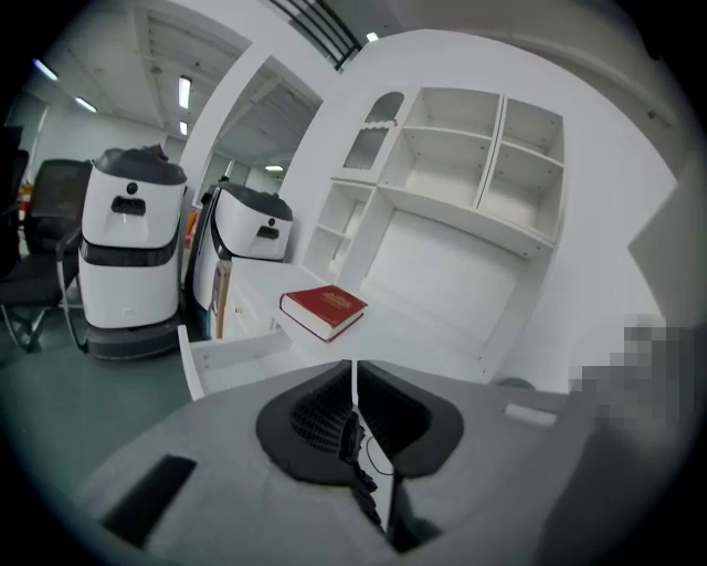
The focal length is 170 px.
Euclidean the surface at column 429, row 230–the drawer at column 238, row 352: 89.8 centimeters
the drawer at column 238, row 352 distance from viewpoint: 33.0 centimeters
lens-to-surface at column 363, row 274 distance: 92.9 centimeters
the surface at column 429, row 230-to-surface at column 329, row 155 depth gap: 37.9 centimeters
